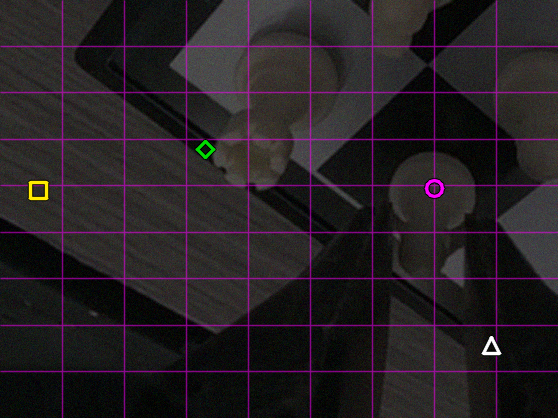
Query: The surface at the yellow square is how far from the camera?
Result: From the viewpoint of this photo, the surface at the yellow square is 204 millimeters away.
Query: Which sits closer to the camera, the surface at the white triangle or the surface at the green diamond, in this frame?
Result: Depth-wise, of the surface at the white triangle and the surface at the green diamond, the nearer is the surface at the white triangle.
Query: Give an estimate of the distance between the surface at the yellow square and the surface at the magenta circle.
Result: The surface at the yellow square and the surface at the magenta circle are 97 millimeters apart.
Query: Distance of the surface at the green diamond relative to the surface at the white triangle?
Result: The distance separating the surface at the white triangle and the surface at the green diamond is roughly 89 millimeters.
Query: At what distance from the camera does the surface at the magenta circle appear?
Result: Measured from the camera, the surface at the magenta circle is 150 millimeters away.
